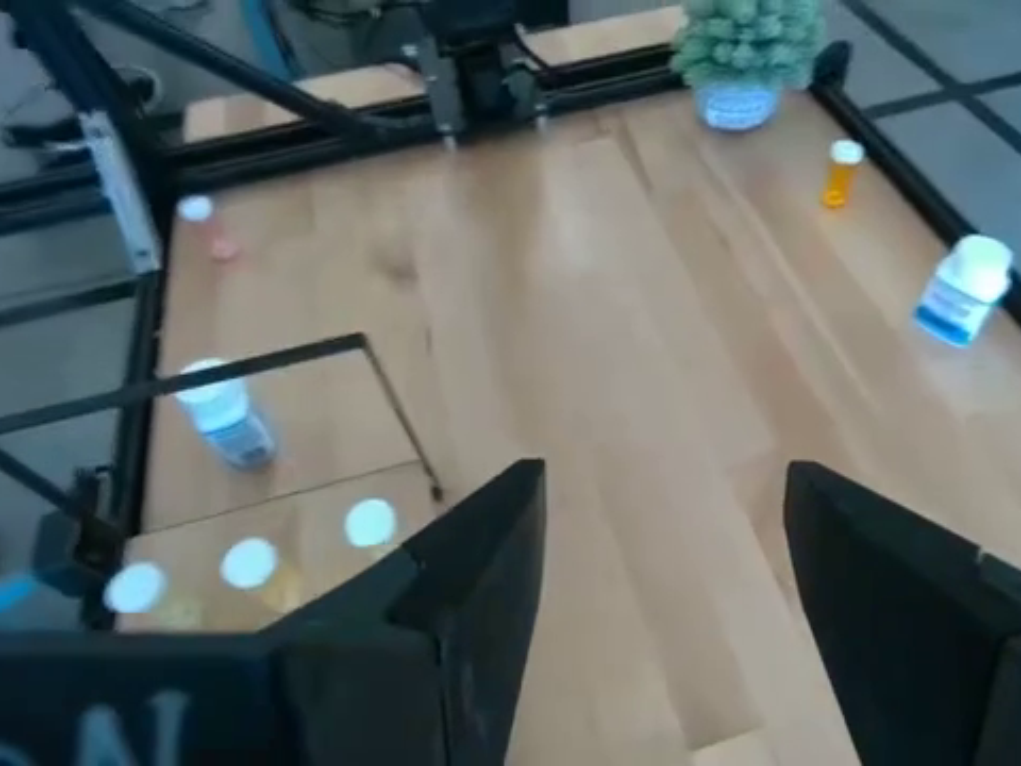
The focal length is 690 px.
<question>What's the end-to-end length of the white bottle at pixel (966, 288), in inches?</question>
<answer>Around 4 inches long.</answer>
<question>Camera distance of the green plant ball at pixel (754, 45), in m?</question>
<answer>The depth is 0.66 meters.</answer>
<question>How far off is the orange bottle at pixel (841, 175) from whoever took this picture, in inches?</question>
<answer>About 25 inches from the camera.</answer>
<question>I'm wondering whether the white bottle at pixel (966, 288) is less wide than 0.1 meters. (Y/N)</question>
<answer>Y.</answer>
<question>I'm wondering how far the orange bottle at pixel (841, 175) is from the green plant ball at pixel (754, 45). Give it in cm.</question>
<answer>Estimated: 15 centimeters.</answer>
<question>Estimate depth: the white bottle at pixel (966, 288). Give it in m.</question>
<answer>Estimated at 0.53 meters.</answer>
